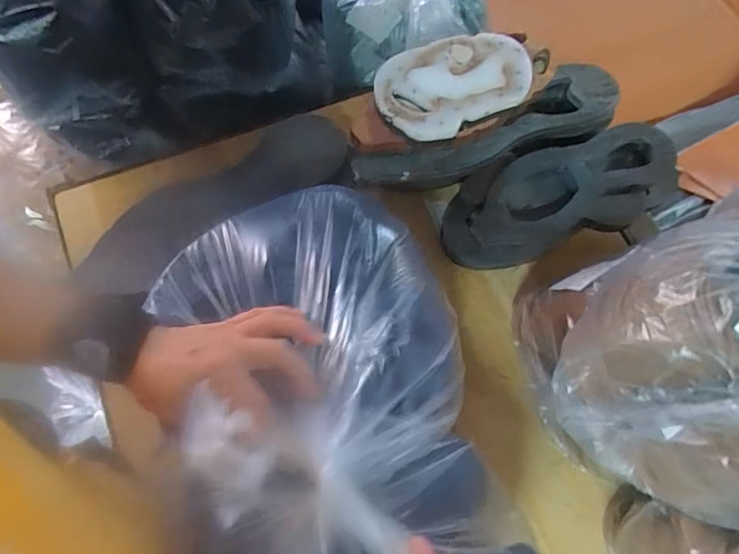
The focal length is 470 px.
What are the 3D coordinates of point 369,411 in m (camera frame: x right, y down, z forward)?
(0.000, 0.094, 0.331)

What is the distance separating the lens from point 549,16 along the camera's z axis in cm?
138.5

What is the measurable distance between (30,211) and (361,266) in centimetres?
52.3

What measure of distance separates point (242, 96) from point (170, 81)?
83mm

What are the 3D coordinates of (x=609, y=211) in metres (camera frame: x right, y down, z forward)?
(0.279, -0.076, 0.549)

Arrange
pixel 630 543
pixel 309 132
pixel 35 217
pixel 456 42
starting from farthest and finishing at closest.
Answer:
1. pixel 35 217
2. pixel 309 132
3. pixel 456 42
4. pixel 630 543

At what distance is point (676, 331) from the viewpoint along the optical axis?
0.293 meters

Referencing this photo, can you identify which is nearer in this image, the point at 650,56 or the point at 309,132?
the point at 309,132

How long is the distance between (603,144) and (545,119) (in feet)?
0.227

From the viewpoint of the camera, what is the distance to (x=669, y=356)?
0.975 ft

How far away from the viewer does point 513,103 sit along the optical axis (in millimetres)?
458

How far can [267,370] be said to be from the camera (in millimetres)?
329

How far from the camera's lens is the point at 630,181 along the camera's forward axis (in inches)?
20.47

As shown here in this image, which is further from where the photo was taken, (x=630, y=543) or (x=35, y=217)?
(x=35, y=217)

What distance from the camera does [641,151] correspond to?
0.539 m

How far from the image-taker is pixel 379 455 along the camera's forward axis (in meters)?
0.328

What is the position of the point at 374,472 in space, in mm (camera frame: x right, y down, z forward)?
(3, 134, 323)

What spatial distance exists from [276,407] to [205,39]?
1.306 feet

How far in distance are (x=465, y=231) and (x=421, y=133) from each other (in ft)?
0.473

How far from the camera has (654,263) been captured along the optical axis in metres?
0.332

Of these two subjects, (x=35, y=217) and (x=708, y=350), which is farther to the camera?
(x=35, y=217)

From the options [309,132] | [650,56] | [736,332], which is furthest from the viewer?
[650,56]

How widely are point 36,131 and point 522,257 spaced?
0.664m
